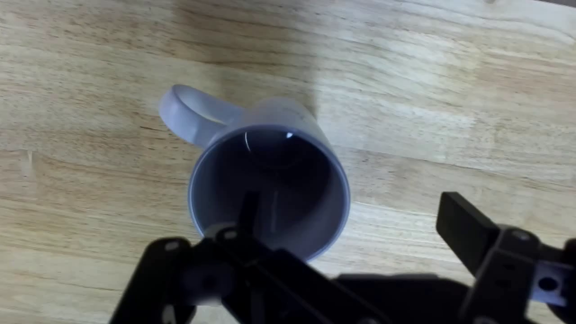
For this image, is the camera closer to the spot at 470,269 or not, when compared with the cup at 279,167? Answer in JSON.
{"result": true}

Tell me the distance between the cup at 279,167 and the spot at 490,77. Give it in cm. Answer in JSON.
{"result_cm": 18.9}

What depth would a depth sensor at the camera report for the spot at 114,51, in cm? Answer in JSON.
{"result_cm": 26.4}

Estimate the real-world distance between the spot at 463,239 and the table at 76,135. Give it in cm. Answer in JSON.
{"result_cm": 30.6}

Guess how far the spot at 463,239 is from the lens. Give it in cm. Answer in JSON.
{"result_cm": 13.7}

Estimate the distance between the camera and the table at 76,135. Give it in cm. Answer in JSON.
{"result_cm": 28.9}

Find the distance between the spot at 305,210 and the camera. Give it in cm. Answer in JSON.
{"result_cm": 22.2}

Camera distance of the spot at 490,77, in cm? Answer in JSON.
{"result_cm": 27.0}

